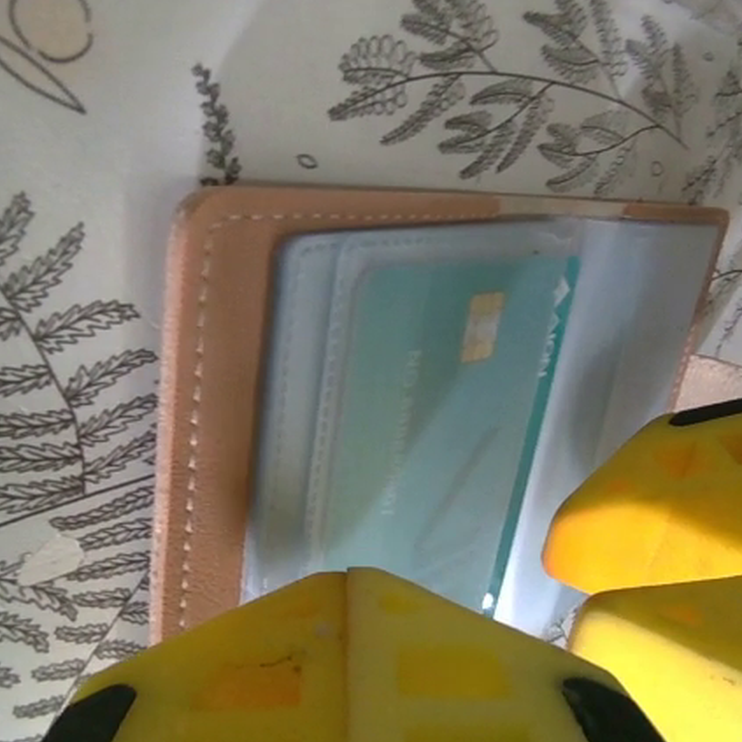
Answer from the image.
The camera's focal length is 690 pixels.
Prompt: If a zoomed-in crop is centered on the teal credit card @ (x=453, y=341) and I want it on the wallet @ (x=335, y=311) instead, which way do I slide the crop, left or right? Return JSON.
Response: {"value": "left"}

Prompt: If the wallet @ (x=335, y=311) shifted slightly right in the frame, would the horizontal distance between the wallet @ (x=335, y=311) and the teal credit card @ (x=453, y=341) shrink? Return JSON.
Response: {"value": "yes"}

